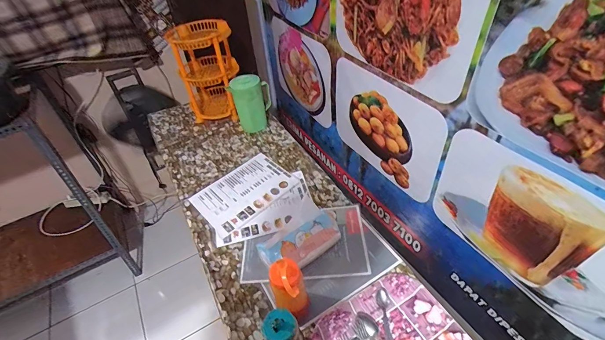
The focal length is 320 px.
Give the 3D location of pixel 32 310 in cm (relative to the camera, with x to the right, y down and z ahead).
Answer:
(-130.4, 67.8, 152.3)

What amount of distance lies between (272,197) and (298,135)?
102.6cm

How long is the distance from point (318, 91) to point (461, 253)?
0.949m

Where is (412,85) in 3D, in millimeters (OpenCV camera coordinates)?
(346, -264, 990)

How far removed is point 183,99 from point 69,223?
2.970 feet

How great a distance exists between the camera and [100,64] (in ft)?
4.633

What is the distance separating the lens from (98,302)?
5.160 ft

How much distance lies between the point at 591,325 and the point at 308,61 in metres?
1.362

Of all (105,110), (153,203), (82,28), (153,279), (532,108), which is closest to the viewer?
(532,108)

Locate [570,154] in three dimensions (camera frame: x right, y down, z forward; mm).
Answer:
(582, -33, 686)

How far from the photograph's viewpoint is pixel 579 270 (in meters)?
0.790

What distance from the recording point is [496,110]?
31.01 inches

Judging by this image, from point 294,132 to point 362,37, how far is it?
100.0 cm

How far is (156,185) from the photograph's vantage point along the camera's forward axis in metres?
2.046

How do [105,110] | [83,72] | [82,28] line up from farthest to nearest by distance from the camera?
[105,110]
[83,72]
[82,28]

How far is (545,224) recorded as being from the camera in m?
0.810

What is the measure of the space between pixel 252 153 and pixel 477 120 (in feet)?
2.351

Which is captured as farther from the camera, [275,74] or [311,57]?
[275,74]

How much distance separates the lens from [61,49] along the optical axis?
1.328m

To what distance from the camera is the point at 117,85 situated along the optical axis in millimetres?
1549

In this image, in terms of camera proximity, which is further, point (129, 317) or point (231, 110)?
point (129, 317)

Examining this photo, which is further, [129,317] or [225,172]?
[129,317]

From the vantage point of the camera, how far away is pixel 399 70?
100.6 centimetres
